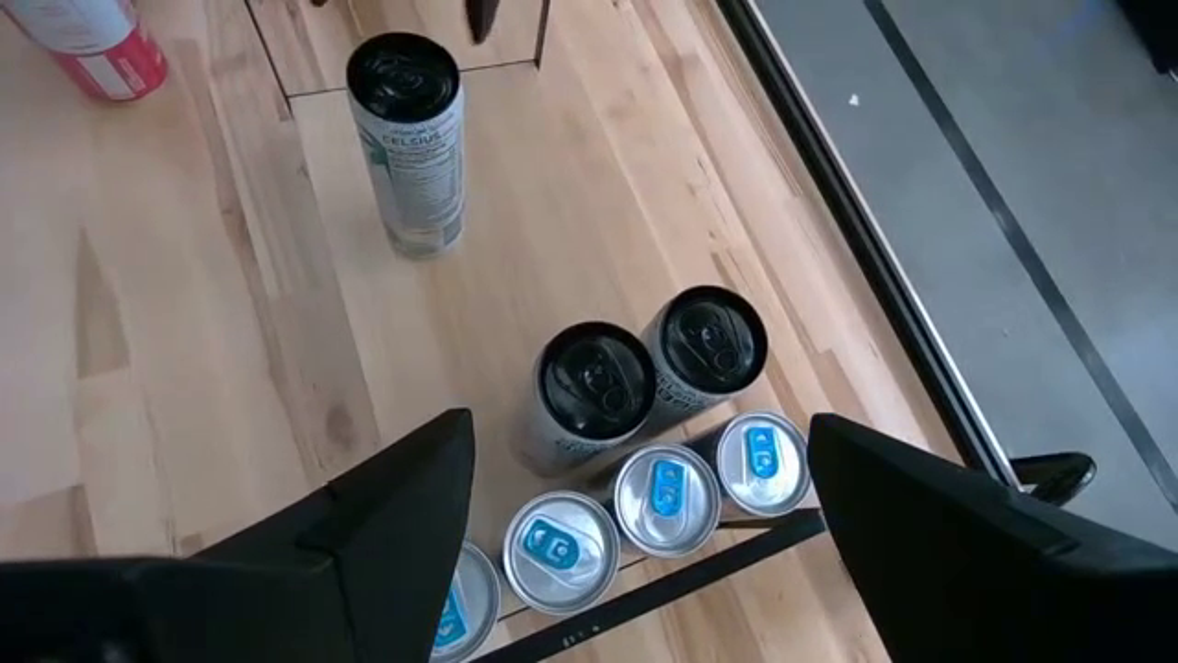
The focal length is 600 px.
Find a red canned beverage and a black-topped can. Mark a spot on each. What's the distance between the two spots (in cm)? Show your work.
Red canned beverage: at (96, 39), depth ~ 41.0 cm
Black-topped can: at (705, 337), depth ~ 28.6 cm
Difference across the image ~ 44.9 cm
Depth difference = 41.0 - 28.6 = 12.4 cm
Straight-line distance = sqrt(difference across the image**2 + depth difference**2) = sqrt(44.9**2 + 12.4**2) = 46.6 cm
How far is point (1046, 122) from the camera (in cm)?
199.4
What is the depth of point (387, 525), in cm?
6.9
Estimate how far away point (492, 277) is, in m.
0.44
